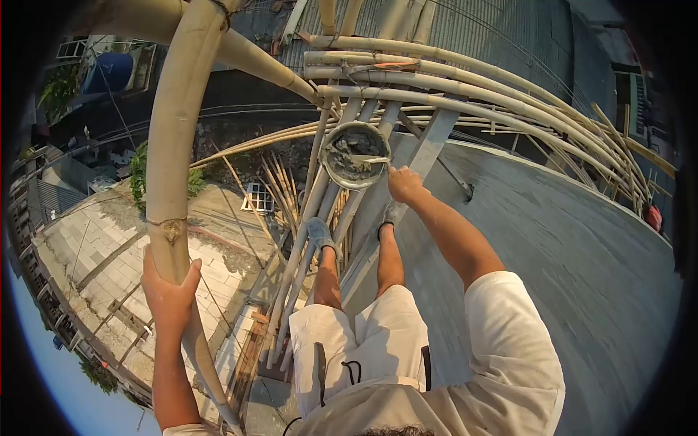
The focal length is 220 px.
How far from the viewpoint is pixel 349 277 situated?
132.9 centimetres

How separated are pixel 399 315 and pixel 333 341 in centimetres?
21.9

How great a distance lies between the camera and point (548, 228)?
0.57 metres

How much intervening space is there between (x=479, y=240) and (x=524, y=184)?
2.383ft

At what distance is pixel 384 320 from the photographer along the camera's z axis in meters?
0.64

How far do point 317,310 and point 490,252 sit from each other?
58.8 cm

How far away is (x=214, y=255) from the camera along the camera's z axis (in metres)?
3.31

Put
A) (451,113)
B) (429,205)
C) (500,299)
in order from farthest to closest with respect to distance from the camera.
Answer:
(451,113)
(429,205)
(500,299)

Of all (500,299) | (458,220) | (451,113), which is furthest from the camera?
(451,113)

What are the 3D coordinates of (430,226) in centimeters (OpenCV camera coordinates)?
(15.9, 0.8, 41.5)

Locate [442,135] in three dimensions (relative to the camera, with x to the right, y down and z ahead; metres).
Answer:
(0.455, -0.424, 0.968)

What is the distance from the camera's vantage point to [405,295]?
72.1 centimetres

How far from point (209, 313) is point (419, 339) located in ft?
9.20

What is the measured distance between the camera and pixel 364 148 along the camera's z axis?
2.782 ft

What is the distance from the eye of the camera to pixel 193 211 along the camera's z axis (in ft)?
13.39

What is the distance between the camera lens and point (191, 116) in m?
0.15

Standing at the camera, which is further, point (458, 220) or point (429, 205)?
point (429, 205)

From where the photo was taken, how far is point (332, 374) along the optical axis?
1.608ft

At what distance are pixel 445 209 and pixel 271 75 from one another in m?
0.48

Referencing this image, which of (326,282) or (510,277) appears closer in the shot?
(510,277)

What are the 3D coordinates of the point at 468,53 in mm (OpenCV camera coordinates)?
(2542, -3586, 3217)

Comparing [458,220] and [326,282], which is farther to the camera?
[326,282]

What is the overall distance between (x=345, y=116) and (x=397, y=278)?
726 mm
